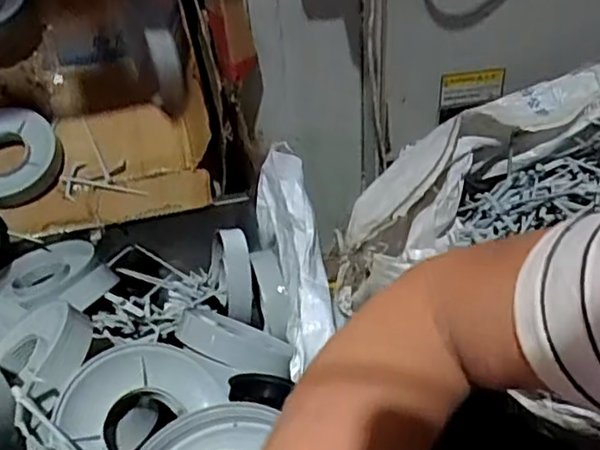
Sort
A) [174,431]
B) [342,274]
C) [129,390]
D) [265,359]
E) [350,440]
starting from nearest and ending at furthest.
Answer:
[350,440] → [174,431] → [129,390] → [342,274] → [265,359]

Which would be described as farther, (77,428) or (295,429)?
(77,428)

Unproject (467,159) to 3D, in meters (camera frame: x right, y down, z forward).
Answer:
(0.203, -0.080, 0.769)

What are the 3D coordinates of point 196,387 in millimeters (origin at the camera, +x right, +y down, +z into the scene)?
(-100, 158, 637)

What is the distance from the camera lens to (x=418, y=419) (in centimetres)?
30.4

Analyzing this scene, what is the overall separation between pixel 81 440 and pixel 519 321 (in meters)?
0.450

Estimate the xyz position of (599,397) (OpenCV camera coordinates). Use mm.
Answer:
(119, 69, 248)

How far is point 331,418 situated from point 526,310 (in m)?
0.102

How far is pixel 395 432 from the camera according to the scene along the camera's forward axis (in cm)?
30.3

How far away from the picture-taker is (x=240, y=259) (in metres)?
1.019

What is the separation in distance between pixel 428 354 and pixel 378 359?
2.5cm

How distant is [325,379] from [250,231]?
78.6cm

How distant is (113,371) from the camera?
0.621m

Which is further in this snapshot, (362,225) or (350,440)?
(362,225)

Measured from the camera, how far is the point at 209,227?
3.660 ft

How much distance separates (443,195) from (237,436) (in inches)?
14.28

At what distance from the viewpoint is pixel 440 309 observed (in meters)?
0.311

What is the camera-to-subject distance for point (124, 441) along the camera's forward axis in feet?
2.180

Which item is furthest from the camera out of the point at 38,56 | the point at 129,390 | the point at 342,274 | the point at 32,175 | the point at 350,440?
the point at 38,56

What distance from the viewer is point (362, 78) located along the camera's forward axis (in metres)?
1.102

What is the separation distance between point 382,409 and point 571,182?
0.549m

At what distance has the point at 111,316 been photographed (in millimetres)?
863
